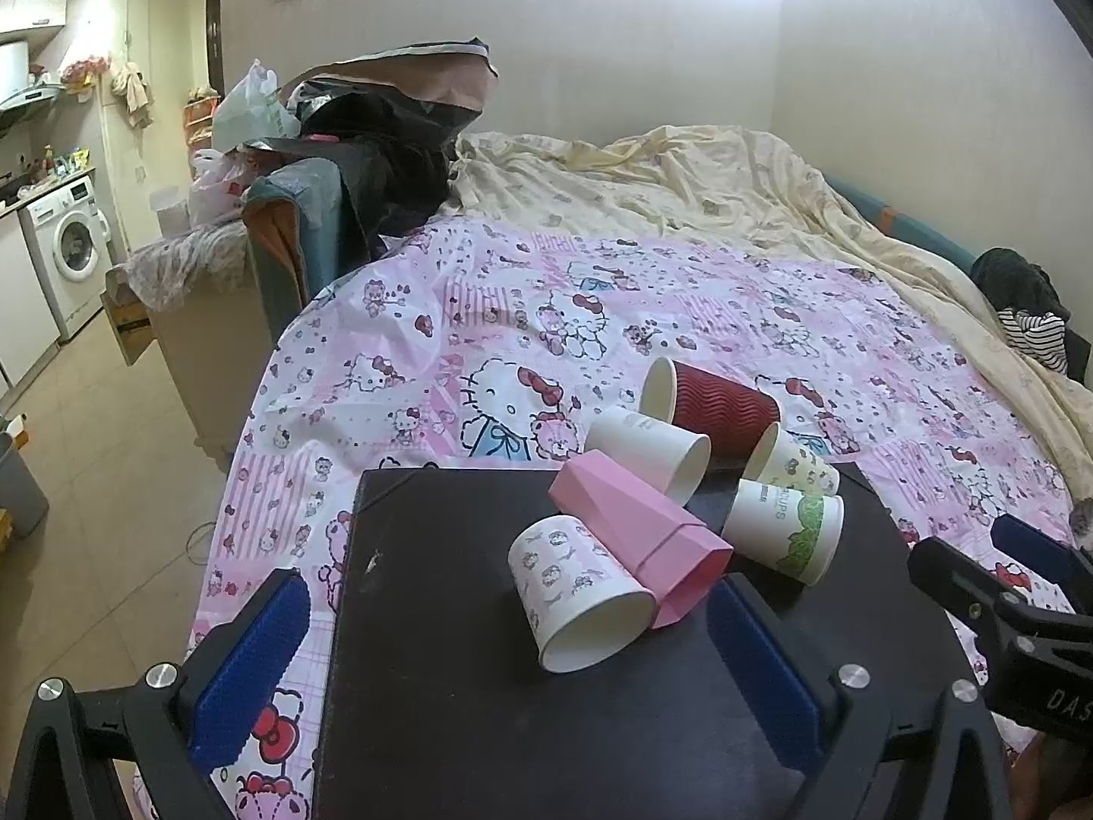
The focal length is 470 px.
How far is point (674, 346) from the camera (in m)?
0.540
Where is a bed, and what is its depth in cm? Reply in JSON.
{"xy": [731, 182], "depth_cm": 119.9}
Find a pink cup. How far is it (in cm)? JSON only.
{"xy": [644, 543], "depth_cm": 25.4}
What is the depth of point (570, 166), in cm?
127.5
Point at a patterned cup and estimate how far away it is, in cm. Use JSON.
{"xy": [579, 600], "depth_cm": 21.8}
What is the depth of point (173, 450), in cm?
108.2
